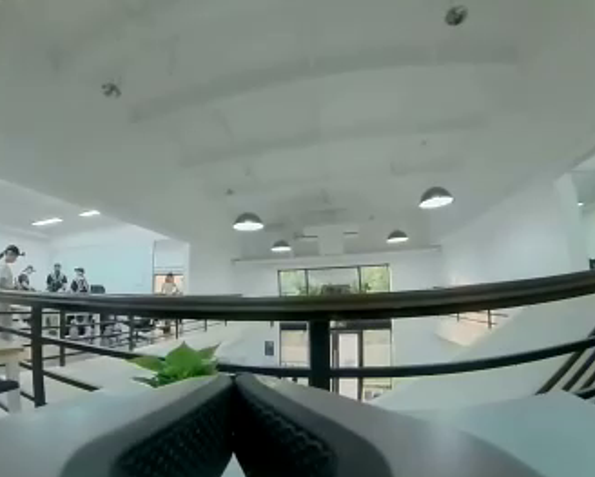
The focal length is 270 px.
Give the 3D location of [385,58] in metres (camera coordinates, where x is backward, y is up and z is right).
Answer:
(-3.063, 2.170, 1.145)

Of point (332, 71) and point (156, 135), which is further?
point (156, 135)

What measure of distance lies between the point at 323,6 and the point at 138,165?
3.509 m

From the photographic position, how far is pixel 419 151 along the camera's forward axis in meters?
4.962

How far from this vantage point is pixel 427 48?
2.872 meters

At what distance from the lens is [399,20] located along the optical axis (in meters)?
2.509

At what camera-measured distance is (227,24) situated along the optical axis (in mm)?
2357

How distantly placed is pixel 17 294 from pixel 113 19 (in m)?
2.672

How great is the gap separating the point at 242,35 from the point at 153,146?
2.461m

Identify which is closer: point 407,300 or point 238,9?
point 407,300

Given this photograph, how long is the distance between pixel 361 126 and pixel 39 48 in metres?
4.558

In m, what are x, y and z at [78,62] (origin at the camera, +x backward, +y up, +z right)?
(-2.201, 2.080, -2.381)

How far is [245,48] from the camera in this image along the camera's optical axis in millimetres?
2719

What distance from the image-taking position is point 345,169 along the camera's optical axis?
18.078 ft

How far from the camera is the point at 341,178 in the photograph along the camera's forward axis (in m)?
5.833

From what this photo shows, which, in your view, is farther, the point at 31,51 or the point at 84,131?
the point at 84,131

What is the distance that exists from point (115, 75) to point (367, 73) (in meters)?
3.138

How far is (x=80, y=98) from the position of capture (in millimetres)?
2673

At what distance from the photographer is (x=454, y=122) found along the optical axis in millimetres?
4312

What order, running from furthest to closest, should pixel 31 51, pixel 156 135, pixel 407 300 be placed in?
pixel 156 135, pixel 31 51, pixel 407 300

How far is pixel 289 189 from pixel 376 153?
6.303 ft

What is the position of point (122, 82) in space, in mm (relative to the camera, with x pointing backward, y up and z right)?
(-2735, 2013, -2105)

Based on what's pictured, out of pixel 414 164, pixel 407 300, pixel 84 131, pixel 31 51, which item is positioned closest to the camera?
pixel 407 300
